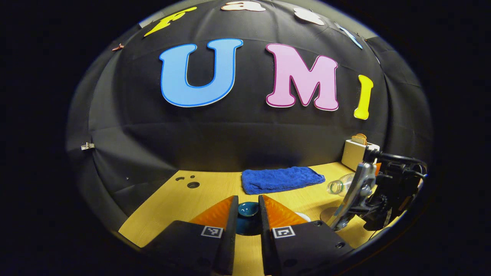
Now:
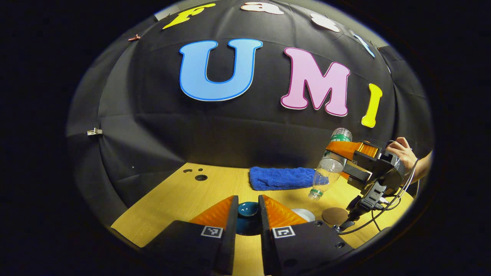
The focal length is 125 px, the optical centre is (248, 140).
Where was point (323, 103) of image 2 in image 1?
[312, 98]
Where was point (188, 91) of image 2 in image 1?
[170, 98]
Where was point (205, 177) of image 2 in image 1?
[198, 184]
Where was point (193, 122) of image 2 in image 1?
[179, 129]
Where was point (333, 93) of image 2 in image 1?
[322, 87]
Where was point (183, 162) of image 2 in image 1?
[175, 170]
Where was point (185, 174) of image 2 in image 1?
[177, 182]
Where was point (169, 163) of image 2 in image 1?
[162, 172]
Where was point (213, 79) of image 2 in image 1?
[194, 84]
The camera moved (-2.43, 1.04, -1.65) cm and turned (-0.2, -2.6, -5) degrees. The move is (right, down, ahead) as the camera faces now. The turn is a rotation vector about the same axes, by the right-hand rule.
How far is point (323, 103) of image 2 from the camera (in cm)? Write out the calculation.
In image 1: (312, 98)
Lens distortion: too large to triangulate
Depth ~ 43.2 cm
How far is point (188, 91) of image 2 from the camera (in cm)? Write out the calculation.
In image 1: (170, 98)
Lens distortion: too large to triangulate
Depth ~ 38.8 cm
